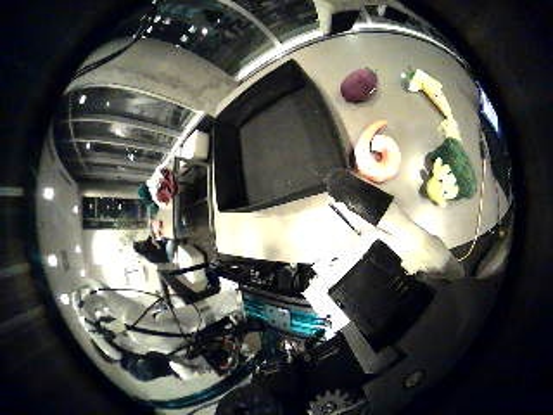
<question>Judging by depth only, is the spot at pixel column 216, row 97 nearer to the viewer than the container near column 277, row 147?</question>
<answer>No</answer>
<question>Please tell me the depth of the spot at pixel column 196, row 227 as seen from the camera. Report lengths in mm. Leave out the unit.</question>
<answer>2129</answer>
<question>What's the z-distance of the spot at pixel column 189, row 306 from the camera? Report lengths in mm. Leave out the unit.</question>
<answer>325</answer>
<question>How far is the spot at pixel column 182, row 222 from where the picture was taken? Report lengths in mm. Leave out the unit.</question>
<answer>2352</answer>
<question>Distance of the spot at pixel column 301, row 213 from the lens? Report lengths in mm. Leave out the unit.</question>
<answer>390</answer>
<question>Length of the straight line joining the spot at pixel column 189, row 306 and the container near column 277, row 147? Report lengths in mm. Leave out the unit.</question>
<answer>647</answer>
